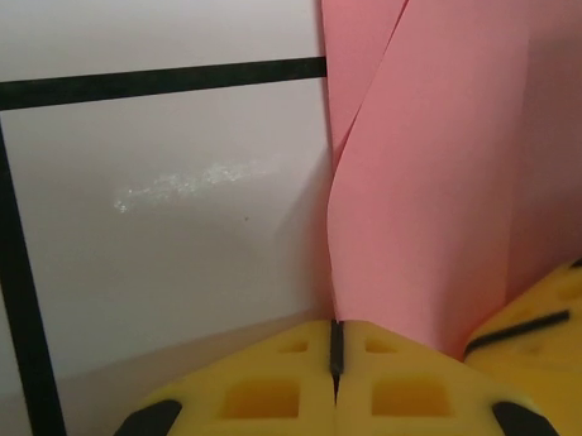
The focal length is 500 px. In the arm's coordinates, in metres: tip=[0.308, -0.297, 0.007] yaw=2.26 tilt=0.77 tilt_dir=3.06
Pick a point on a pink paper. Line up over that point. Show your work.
Pink paper: at (420, 201)
Where the gripper would land: (329, 342)
Gap right in the picture ≈ 0.024 m
Gap up in the picture ≈ 0.027 m
Picture right, in the arm's axes = (cos(yaw), sin(yaw)) = (cos(2.26), sin(2.26)) = (-0.636, 0.772)
Picture up, in the arm's axes = (-sin(yaw), cos(yaw)) = (-0.772, -0.636)
Move = gap right × picture right + gap up × picture up = 0.024 × (-0.636, 0.772) + 0.027 × (-0.772, -0.636) = (-0.036, 0.001) m
Target = tip + move = (0.308, -0.297) + (-0.036, 0.001) = (0.272, -0.296) m
Length of the move = √((-0.036)² + 0.001²) = 0.036 m
Lined up before the move (within 0.02 m)? 0.036 ≥ 0.02, so no
